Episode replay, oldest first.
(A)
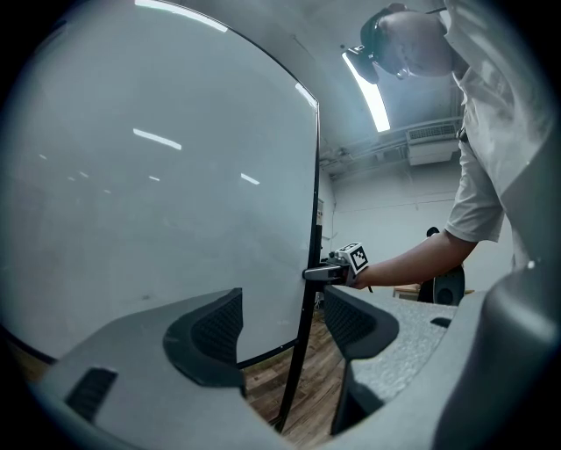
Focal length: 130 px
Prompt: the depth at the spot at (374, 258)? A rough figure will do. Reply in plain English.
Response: The depth of the spot at (374, 258) is 8 ft.

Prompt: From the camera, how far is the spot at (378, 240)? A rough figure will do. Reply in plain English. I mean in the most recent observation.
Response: The scene depth at the spot at (378, 240) is 8 ft.

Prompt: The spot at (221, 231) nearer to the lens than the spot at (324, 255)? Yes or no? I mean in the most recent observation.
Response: yes

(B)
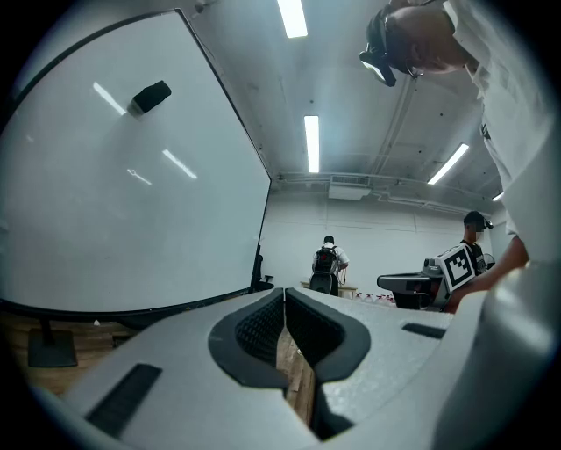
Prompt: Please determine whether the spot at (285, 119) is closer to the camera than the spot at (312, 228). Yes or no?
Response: yes

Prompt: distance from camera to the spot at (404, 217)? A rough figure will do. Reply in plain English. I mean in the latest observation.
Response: The estimated depth of the spot at (404, 217) from the camera is 11 ft.

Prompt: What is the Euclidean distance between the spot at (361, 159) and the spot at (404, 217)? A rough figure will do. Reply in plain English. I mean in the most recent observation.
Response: Measured in 3D, the distance from the spot at (361, 159) to the spot at (404, 217) is 7 ft.

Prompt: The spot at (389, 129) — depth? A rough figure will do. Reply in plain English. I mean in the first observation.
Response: The camera sees the spot at (389, 129) at a depth of 5 ft.

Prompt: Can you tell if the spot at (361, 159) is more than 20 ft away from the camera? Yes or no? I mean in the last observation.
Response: no

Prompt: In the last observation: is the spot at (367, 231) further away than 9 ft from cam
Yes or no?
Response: yes

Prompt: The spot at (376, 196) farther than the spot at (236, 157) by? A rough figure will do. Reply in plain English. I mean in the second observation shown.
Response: The spot at (376, 196) sits deeper in the scene than the spot at (236, 157), by 10 ft.

